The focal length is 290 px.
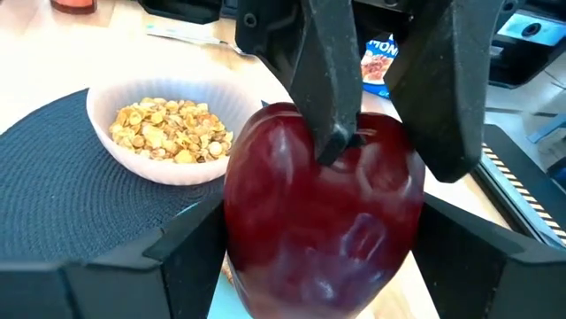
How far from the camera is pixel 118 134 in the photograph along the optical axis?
29.4 cm

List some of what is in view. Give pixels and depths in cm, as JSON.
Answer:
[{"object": "red apple", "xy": [323, 221], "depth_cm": 7.8}]

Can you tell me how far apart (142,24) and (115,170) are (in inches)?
12.90

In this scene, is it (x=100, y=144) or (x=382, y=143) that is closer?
(x=382, y=143)

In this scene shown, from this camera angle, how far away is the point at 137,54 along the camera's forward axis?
0.439 m

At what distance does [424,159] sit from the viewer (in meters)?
0.087

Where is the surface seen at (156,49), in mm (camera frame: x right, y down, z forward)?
(-201, -172, 462)

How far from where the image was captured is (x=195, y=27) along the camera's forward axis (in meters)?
0.548

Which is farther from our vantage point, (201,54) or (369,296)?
(201,54)

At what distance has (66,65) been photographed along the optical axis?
37.9 cm

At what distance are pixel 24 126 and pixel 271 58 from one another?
1.028ft

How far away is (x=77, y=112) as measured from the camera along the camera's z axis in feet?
1.068

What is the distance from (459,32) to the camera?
0.083 metres

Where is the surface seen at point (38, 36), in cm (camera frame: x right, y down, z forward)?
(-33.9, -16.7, 40.0)

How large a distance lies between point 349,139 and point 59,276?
0.197 feet

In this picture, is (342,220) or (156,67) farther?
(156,67)

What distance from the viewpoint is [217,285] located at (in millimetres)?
251

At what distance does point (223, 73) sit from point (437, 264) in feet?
1.082
